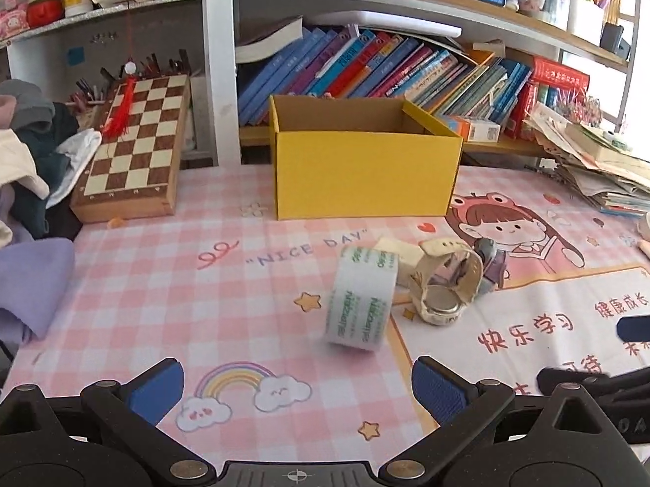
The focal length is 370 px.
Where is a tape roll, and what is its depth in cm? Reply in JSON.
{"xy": [360, 304], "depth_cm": 26.1}
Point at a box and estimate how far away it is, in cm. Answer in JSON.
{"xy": [354, 157], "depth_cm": 41.9}
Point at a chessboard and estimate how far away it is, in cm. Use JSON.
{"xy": [128, 179], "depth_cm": 44.7}
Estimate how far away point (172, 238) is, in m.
0.436
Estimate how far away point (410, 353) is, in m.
0.306
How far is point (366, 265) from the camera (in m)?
0.269
